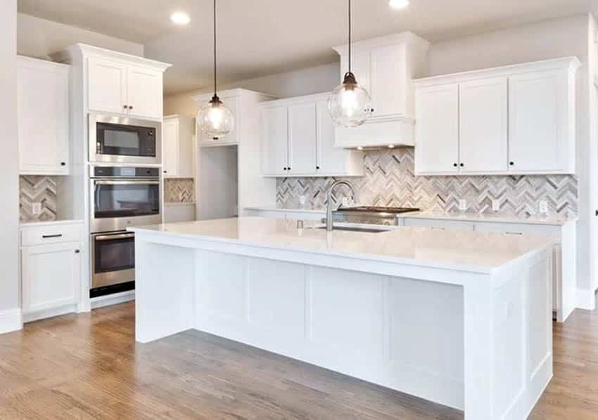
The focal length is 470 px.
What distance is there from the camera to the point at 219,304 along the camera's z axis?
12.2 feet

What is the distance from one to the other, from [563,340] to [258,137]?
4.33 metres

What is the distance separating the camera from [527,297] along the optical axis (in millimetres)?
2432

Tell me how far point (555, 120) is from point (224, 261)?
320 centimetres

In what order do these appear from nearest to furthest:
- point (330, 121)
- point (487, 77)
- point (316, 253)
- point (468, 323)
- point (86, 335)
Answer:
1. point (468, 323)
2. point (316, 253)
3. point (86, 335)
4. point (487, 77)
5. point (330, 121)

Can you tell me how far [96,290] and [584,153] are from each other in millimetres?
4893

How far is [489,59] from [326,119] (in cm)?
193

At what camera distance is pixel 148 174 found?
5020 millimetres

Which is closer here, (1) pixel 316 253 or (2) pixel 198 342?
(1) pixel 316 253

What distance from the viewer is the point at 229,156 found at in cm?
725

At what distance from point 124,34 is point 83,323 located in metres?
2.99

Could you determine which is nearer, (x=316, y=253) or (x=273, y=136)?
(x=316, y=253)

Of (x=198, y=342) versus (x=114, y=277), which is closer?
(x=198, y=342)

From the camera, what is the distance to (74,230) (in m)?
4.47

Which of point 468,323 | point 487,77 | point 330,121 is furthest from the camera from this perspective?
point 330,121

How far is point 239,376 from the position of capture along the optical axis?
2984 mm

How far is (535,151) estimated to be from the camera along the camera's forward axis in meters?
4.37

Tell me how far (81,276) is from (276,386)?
8.65 feet

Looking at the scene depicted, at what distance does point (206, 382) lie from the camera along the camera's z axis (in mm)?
2902

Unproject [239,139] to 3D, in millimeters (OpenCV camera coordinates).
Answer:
(-784, -928, 6227)

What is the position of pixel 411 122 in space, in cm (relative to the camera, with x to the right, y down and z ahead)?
(121, -94, 507)

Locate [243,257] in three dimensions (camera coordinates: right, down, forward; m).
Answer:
(-0.41, 0.35, 3.49)

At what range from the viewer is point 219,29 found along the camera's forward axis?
485 centimetres
